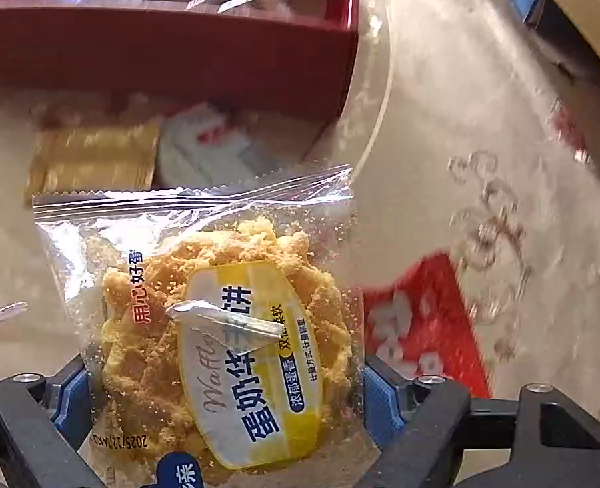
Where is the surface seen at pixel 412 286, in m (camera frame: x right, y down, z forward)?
(0.053, 0.019, 0.228)

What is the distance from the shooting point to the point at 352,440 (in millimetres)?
114

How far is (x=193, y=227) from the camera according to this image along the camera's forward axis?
5.14 inches

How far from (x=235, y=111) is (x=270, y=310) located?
7.93 inches

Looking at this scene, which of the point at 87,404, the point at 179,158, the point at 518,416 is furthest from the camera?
the point at 179,158

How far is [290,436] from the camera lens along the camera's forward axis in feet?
0.357

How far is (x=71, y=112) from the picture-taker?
0.924ft

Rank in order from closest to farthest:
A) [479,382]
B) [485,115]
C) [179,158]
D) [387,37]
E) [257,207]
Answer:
[257,207], [479,382], [179,158], [485,115], [387,37]

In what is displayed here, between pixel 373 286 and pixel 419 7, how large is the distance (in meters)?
0.270

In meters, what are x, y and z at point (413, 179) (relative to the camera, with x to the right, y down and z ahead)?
(0.066, -0.037, 0.281)

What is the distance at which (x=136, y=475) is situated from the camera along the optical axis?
106mm

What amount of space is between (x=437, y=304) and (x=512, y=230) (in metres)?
0.082

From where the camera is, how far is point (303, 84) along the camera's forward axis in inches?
10.71

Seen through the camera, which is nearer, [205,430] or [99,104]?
[205,430]

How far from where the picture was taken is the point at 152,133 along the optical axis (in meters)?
0.257

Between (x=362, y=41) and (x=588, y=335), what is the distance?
0.251 m

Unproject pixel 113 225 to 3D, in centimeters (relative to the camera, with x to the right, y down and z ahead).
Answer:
(-5.1, -0.5, 12.8)

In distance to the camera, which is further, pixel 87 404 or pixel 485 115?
pixel 485 115

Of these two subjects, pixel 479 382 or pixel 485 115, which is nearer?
pixel 479 382

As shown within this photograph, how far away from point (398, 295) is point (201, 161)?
123 millimetres

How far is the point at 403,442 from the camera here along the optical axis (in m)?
0.072

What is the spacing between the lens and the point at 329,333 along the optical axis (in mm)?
122

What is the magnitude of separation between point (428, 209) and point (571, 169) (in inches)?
4.92
